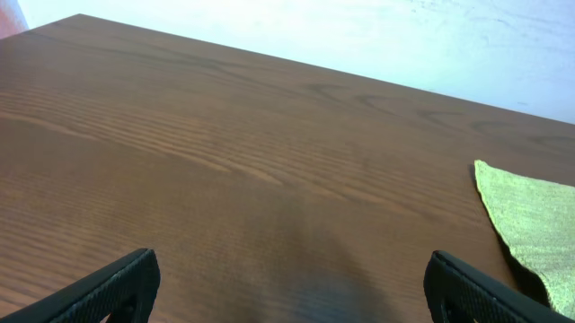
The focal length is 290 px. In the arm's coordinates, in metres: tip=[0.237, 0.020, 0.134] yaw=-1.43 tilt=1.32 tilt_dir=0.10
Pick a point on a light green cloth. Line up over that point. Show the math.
Light green cloth: pixel (530, 205)
Going straight down, the gripper lands: below the picture
Gap right in the picture ≈ 0.335 m
Gap up in the picture ≈ 0.193 m
Picture right, in the arm's axes = (cos(yaw), sin(yaw)) = (cos(-1.43), sin(-1.43)) = (0.140, -0.990)
Picture up, in the arm's axes = (-sin(yaw), cos(yaw)) = (0.990, 0.140)
Move = gap right * picture right + gap up * picture up = 0.335 * (0.140, -0.990) + 0.193 * (0.990, 0.140) = (0.238, -0.305) m
New position = tip + move = (0.237, 0.020) + (0.238, -0.305) = (0.475, -0.285) m
Distance to move = sqrt(0.238^2 + (-0.305)^2) = 0.387 m
Lined up to begin with (within 0.02 m)? 0.387 >= 0.02, so no
